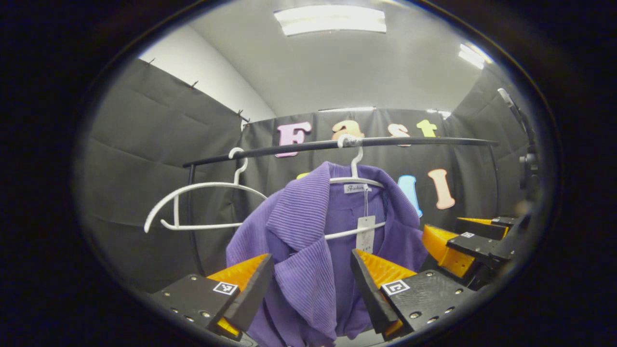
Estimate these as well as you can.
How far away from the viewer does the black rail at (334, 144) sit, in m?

Approximately 0.286 m

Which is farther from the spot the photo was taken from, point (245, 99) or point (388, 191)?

Point (245, 99)

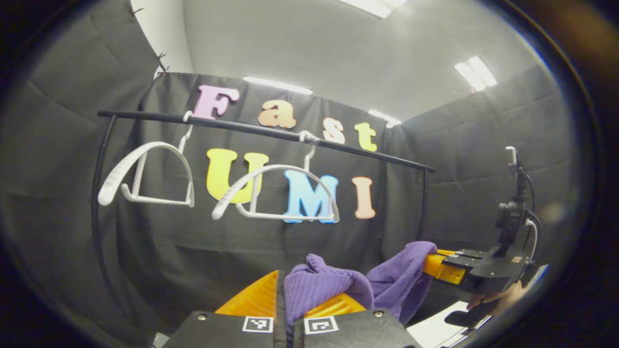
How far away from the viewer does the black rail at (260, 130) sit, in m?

Approximately 0.366 m

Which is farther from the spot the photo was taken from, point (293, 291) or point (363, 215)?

Point (363, 215)

